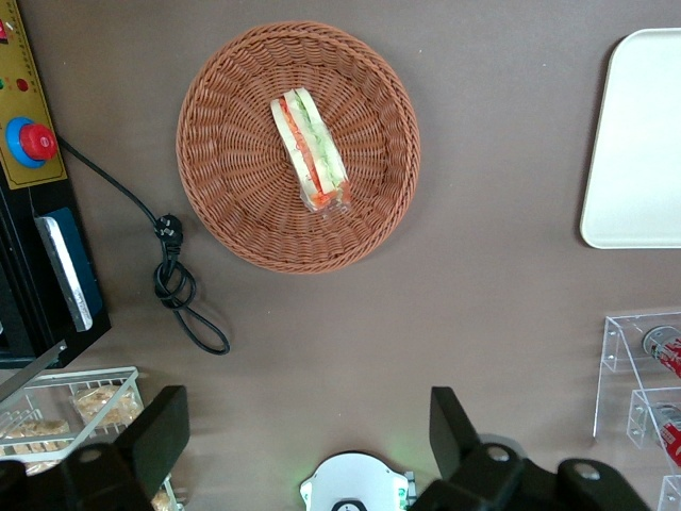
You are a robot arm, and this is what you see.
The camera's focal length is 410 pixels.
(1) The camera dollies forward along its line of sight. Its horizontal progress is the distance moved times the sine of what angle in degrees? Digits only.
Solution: 19
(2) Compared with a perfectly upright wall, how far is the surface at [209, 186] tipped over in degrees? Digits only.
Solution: 33
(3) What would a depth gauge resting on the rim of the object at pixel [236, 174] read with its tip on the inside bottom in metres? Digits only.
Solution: 0.046
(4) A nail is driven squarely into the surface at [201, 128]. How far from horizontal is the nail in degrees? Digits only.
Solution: 28
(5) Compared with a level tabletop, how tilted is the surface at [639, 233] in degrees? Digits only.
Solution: 1
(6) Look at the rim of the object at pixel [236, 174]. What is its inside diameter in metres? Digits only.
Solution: 0.275
